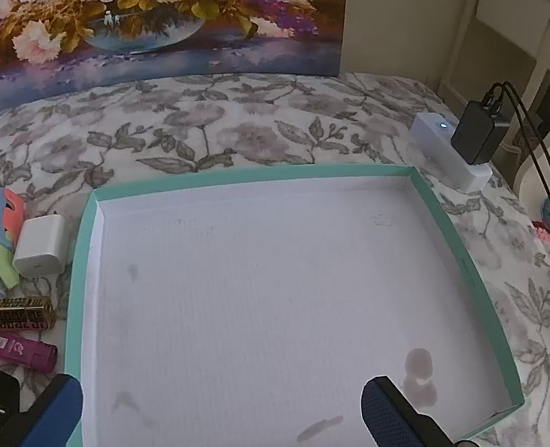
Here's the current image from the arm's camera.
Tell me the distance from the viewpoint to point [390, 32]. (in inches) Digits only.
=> 20.1
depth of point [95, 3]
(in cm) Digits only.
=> 34.1
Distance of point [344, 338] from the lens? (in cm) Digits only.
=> 21.4
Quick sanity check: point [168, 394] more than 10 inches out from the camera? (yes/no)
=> no
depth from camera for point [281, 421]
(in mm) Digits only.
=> 174
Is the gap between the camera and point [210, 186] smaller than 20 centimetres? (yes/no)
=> no
